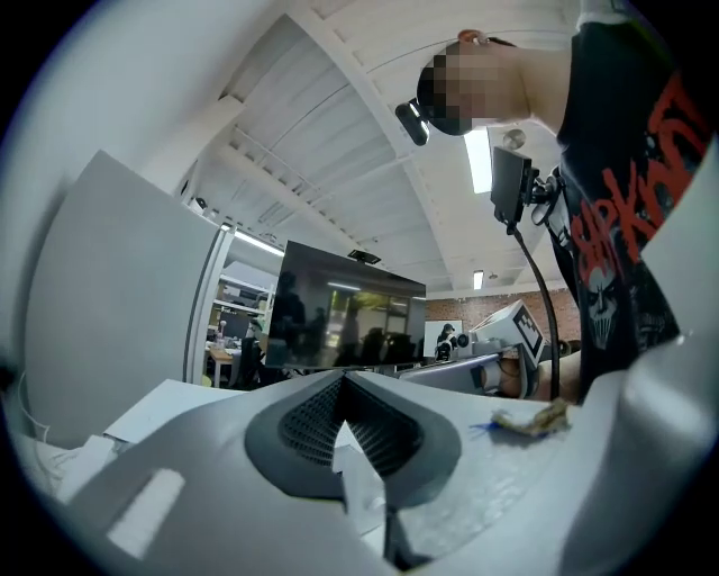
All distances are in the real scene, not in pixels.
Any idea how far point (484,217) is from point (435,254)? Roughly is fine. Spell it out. one hundred thirty-two centimetres
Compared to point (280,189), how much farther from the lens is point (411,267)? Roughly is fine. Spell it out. two hundred nine centimetres
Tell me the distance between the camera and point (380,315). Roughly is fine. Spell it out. one hundred seventeen centimetres
